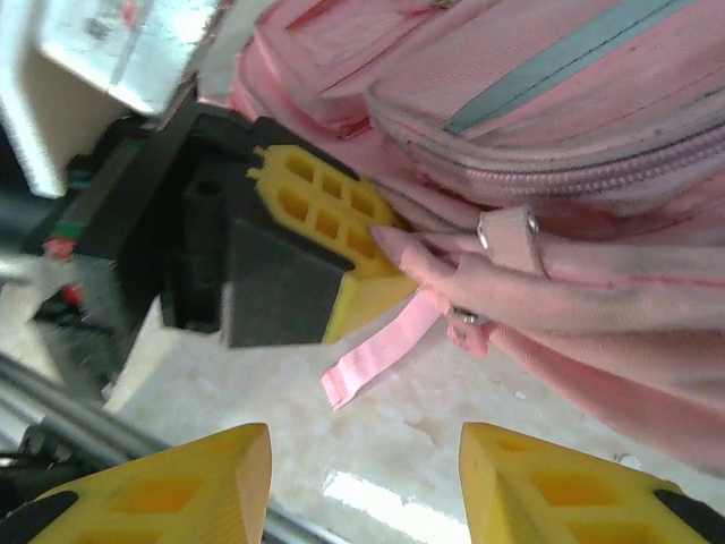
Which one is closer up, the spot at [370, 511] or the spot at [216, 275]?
The spot at [216, 275].
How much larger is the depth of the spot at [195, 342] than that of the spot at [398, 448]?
9 centimeters.
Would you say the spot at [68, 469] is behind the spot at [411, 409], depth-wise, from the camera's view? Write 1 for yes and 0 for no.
1
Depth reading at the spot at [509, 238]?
10 centimeters.
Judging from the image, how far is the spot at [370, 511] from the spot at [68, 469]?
27 centimeters.
